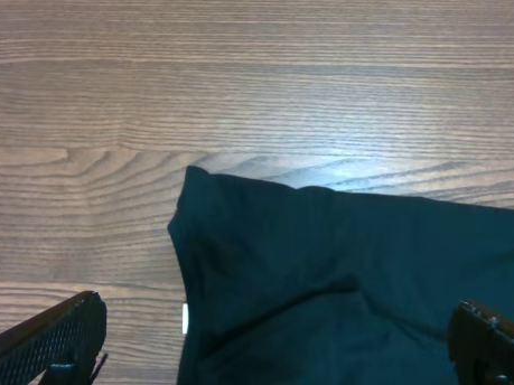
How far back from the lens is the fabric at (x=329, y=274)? Close to 32.1 centimetres.
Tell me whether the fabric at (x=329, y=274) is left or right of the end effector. That's right.
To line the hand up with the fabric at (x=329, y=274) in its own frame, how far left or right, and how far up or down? You'd move 4.4 centimetres right and 14.0 centimetres down.
